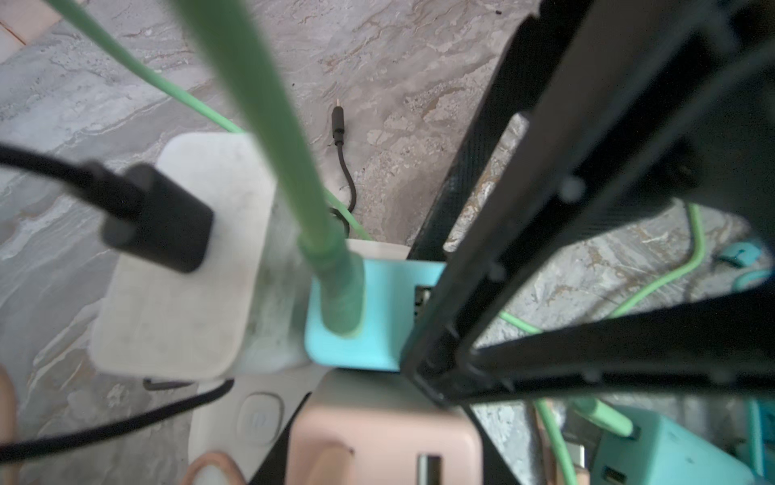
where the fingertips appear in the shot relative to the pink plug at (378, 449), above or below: above
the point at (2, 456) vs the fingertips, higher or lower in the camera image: lower
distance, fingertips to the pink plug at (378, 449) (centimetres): 4
